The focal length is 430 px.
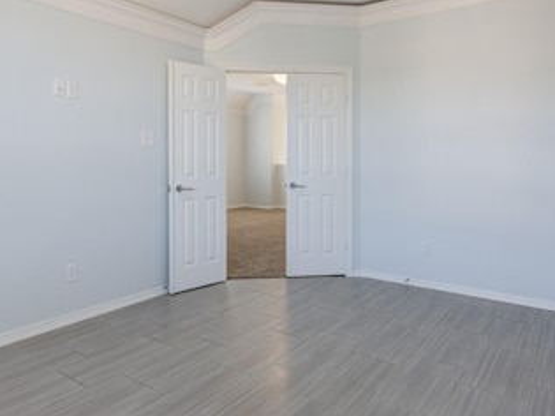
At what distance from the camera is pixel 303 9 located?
4174 millimetres

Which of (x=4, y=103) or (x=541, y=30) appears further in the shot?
(x=541, y=30)

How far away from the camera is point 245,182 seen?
1034 centimetres

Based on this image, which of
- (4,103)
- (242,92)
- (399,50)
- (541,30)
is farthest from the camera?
(242,92)

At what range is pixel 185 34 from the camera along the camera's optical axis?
4.06 m

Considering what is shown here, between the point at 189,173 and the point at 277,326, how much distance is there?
1.68 meters

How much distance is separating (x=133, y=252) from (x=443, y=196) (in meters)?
2.94

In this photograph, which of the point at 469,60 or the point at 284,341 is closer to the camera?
the point at 284,341

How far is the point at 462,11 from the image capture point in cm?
384

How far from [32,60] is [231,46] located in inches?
77.8

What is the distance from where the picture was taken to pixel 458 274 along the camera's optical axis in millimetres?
4173

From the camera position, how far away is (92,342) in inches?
119

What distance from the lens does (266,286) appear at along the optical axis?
4356mm

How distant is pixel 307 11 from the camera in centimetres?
419

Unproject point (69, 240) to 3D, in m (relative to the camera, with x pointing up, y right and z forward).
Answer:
(-0.24, -1.65, 3.31)

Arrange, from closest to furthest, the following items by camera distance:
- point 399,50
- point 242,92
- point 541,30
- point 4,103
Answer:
1. point 4,103
2. point 541,30
3. point 399,50
4. point 242,92

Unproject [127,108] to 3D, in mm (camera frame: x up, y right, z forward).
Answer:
(902, -1347, 3637)

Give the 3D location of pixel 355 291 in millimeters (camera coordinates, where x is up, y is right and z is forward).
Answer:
(-756, 710, 4186)

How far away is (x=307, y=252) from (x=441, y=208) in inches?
55.0

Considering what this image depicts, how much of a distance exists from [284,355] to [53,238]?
6.28 feet

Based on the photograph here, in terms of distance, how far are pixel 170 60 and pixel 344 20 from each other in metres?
1.85

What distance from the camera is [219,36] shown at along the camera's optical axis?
4236 mm
